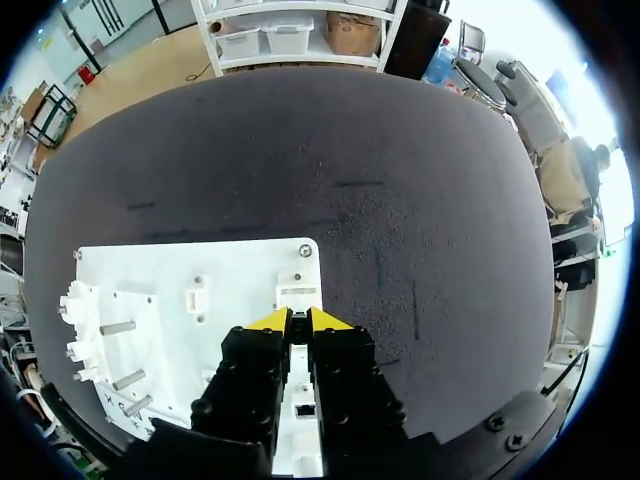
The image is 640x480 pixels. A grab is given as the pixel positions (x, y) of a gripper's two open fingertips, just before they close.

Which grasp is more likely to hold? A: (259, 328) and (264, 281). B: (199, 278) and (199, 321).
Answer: B

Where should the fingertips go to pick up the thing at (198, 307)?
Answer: [[181, 299], [217, 301]]

